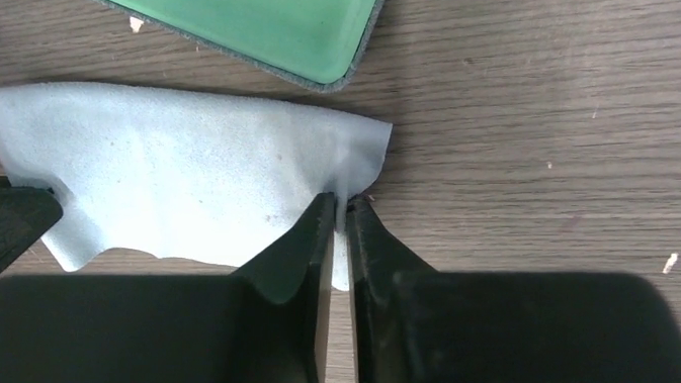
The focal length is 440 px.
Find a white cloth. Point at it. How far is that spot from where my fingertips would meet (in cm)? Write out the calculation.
Where the fingertips would meet: at (337, 205), depth ≈ 14.9 cm
White cloth: at (183, 172), depth ≈ 15.0 cm
Forward = object depth − fingertip depth = 15.0 − 14.9 = 0.1 cm
Right of the fingertips ≈ -5.3 cm
Down from the fingertips ≈ -1.1 cm
Straight-line distance = √(forward² + right² + down²) = √(0.1² + (-5.3)² + (-1.1)²) = 5.4 cm
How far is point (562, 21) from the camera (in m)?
0.114
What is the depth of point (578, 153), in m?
0.129
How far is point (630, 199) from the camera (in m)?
0.133
